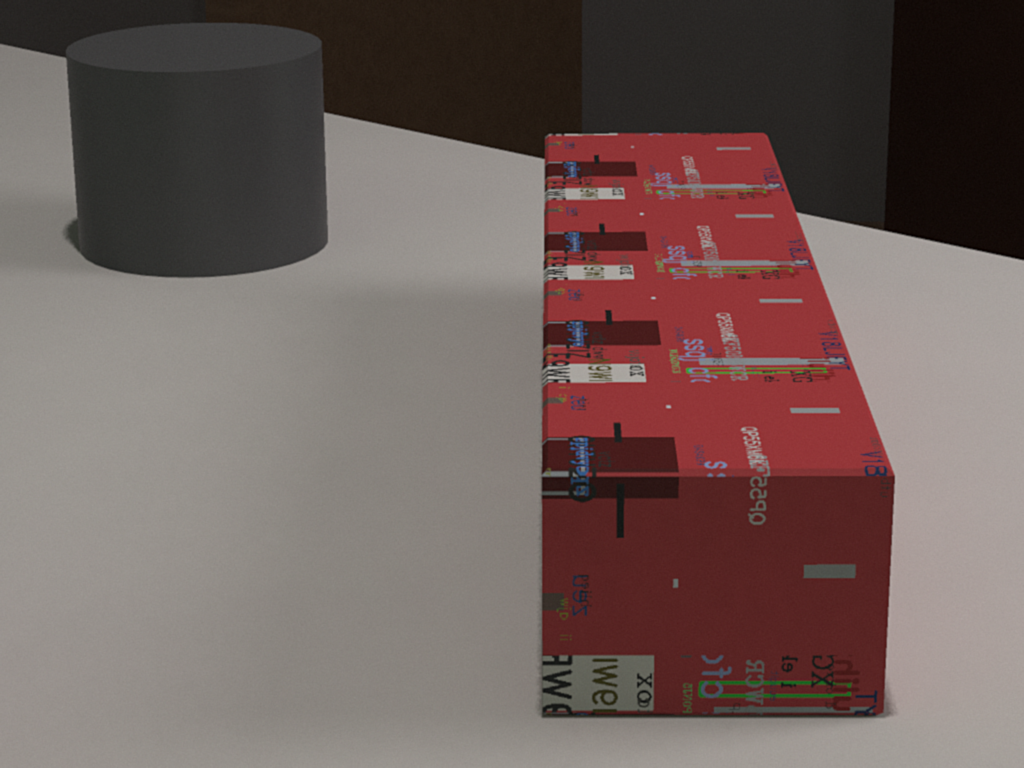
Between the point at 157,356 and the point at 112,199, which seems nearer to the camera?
the point at 157,356

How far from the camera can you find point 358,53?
256.4 cm

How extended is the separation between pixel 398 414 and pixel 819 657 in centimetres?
13.8

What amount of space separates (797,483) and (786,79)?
3.031 m

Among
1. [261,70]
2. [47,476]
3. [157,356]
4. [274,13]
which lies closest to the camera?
[47,476]

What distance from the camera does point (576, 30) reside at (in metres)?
2.818

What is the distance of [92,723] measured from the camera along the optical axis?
324 millimetres

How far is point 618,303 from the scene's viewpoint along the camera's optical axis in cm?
38.2

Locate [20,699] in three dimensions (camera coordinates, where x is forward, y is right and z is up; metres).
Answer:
(0.331, -0.068, -0.044)

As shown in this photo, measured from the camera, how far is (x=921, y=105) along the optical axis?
288.5 centimetres

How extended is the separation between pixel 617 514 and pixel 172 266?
0.761ft

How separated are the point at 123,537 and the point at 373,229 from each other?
18.9cm

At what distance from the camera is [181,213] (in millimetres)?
520

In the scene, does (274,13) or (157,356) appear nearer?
(157,356)

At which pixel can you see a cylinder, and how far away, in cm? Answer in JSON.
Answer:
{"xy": [198, 148], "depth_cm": 51.5}

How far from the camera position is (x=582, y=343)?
36.3 cm

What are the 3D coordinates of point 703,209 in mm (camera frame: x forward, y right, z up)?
(437, 35, 32)

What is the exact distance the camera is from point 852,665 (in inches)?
12.63
